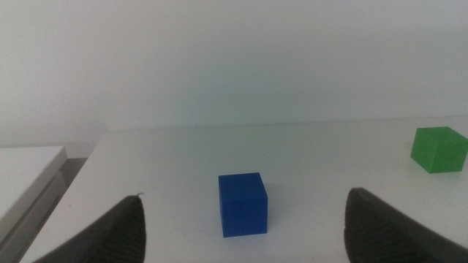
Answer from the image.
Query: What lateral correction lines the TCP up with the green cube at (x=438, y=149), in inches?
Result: 11.0 inches right to line up with the green cube at (x=438, y=149).
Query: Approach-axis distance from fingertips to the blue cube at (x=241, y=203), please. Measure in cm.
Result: Approx. 20.0 centimetres.
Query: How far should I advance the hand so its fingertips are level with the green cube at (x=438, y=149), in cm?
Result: The green cube at (x=438, y=149) is 31.3 centimetres ahead.
